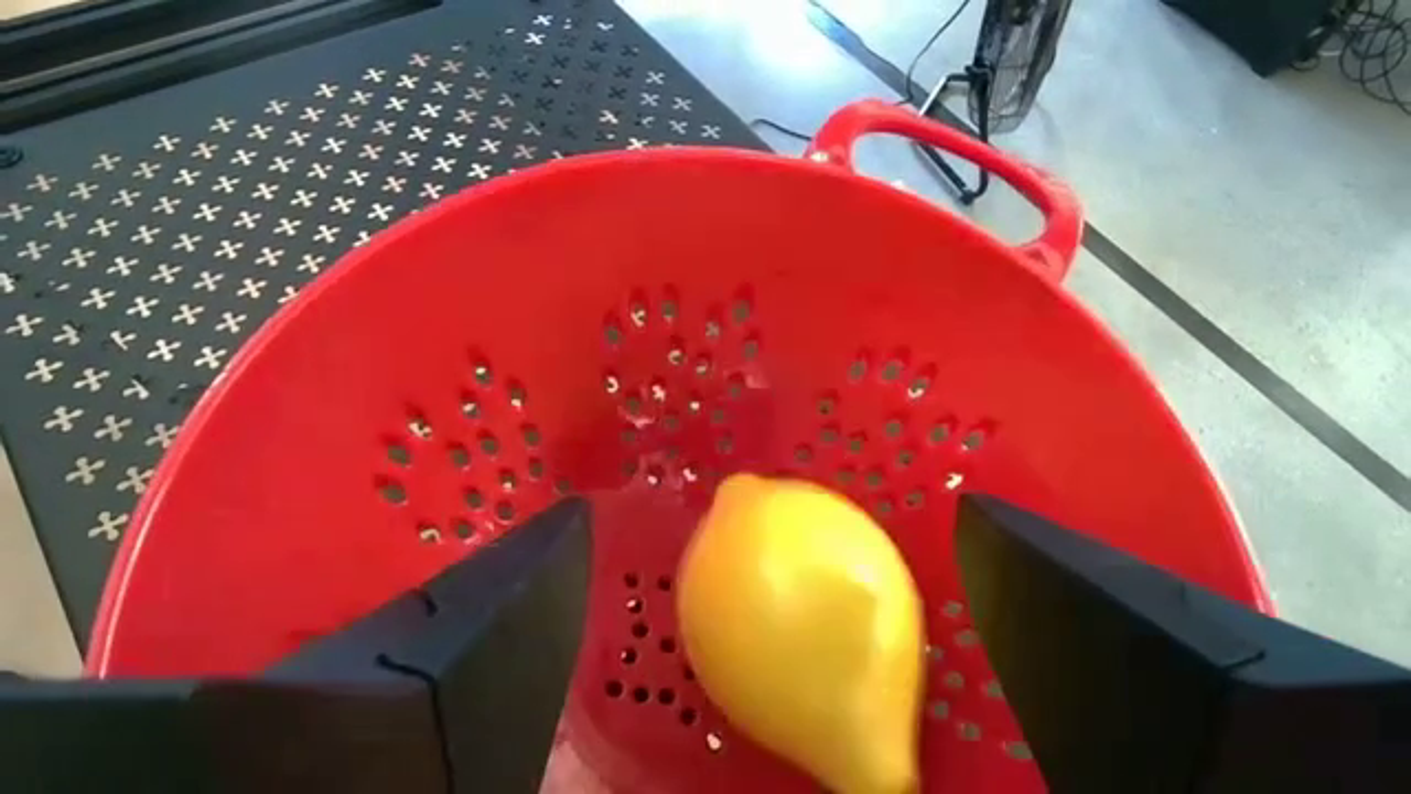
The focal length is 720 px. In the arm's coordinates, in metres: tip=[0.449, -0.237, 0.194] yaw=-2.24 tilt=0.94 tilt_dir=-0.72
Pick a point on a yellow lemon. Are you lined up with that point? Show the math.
Yellow lemon: pixel (801, 598)
Spot straight below the gripper: (775, 567)
Error right in the image ≈ 0.004 m
Error up in the image ≈ -0.005 m
Image right, in the arm's axes = (cos(yaw), sin(yaw)) = (cos(-2.24), sin(-2.24)) = (-0.620, -0.784)
Image up, in the arm's axes = (-sin(yaw), cos(yaw)) = (0.784, -0.620)
Move = error right · image right + error up · image up = 0.004 · (-0.620, -0.784) + (-0.005) · (0.784, -0.620) = (-0.006, 0.000) m
Target = tip + move = (0.449, -0.237) + (-0.006, 0.000) = (0.443, -0.237) m
Length of the move = √((-0.006)² + 0.000²) = 0.006 m
Lined up (within 0.02 m)? 0.006 < 0.02, so yes
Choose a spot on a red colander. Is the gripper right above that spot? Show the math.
Red colander: pixel (664, 318)
Spot straight below the gripper: (775, 567)
Error right in the image ≈ -0.022 m
Error up in the image ≈ 0.055 m
Image right, in the arm's axes = (cos(yaw), sin(yaw)) = (cos(-2.24), sin(-2.24)) = (-0.620, -0.784)
Image up, in the arm's axes = (-sin(yaw), cos(yaw)) = (0.784, -0.620)
Move = error right · image right + error up · image up = -0.022 · (-0.620, -0.784) + 0.055 · (0.784, -0.620) = (0.057, -0.017) m
Target = tip + move = (0.449, -0.237) + (0.057, -0.017) = (0.506, -0.254) m
Length of the move = √(0.057² + (-0.017)²) = 0.059 m
Lined up (within 0.02 m)? 0.059 ≥ 0.02, so no
